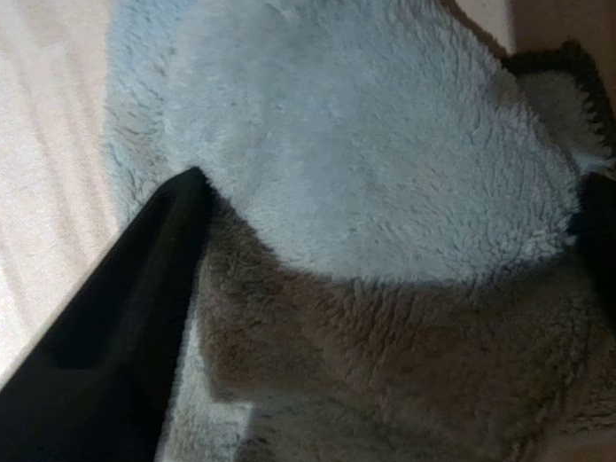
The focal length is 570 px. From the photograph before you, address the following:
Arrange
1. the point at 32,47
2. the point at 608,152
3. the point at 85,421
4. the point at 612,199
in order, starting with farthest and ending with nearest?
the point at 32,47 → the point at 608,152 → the point at 612,199 → the point at 85,421

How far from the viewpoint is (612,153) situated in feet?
0.423

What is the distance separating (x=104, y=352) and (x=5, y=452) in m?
0.016

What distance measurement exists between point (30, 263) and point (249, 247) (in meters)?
0.085

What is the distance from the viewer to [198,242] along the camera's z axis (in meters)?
0.108

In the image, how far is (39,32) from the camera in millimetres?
150

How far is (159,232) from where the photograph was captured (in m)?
0.101

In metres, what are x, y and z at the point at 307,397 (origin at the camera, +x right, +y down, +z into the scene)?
(0.000, 0.034, 0.118)

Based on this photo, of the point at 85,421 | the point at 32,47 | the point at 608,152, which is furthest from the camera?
the point at 32,47

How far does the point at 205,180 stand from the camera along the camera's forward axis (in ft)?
0.377

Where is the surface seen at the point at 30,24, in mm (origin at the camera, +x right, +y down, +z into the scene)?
(-71, -53, 150)

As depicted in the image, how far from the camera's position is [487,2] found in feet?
0.430

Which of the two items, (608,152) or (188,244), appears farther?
(608,152)

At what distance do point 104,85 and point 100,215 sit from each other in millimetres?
35

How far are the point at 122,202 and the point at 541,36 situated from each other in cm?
10.9

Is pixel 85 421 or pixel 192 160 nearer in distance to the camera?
pixel 85 421

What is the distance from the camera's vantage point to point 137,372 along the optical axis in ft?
0.267

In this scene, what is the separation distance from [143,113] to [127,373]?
6.8 centimetres

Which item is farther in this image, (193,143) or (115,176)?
(115,176)

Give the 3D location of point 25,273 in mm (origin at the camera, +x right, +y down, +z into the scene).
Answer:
(-80, 12, 167)

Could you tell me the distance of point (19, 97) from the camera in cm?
15.5

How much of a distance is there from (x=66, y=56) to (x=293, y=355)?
0.323ft

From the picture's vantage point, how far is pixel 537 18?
0.130 metres
